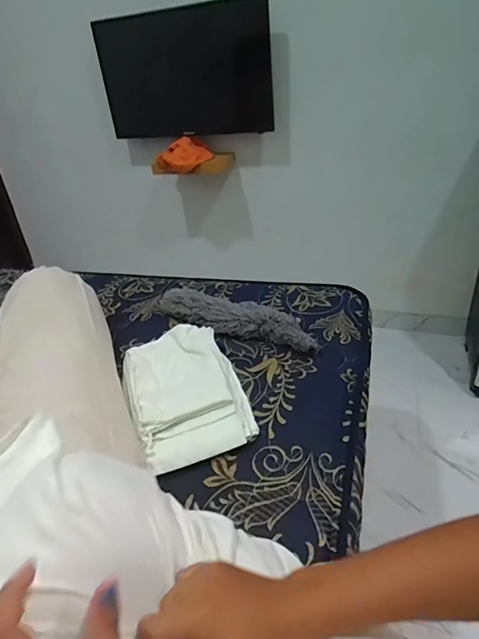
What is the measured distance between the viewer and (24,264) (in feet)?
7.217

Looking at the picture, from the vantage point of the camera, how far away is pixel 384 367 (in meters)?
1.552

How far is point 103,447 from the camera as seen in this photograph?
58.4cm

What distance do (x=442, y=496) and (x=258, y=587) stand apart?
1.049 metres

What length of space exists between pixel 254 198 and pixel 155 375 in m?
1.219

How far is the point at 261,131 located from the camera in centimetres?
153.9

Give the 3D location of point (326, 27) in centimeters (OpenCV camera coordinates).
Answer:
(23.5, -78.7, 111.0)

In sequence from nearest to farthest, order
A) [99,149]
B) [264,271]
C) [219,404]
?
[219,404] < [99,149] < [264,271]

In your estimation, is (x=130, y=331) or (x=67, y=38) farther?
(x=67, y=38)

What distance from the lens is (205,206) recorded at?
5.724 ft

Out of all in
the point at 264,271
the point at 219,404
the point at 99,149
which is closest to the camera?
the point at 219,404

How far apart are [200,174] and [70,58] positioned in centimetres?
66.5

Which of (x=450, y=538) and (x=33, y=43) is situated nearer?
(x=450, y=538)

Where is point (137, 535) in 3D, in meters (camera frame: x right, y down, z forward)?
(-0.089, 0.187, 0.357)

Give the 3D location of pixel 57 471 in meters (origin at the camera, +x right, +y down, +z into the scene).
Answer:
(-0.160, 0.134, 0.363)

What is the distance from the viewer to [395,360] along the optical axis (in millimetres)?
1621

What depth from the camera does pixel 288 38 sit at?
1.296m

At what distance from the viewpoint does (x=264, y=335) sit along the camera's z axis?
89.2 centimetres

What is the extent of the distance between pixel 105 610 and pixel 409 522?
41.63 inches

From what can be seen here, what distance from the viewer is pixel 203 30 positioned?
139.3cm

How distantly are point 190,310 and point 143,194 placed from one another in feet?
3.524

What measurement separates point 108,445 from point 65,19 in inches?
62.93

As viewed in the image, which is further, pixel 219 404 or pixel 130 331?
pixel 130 331
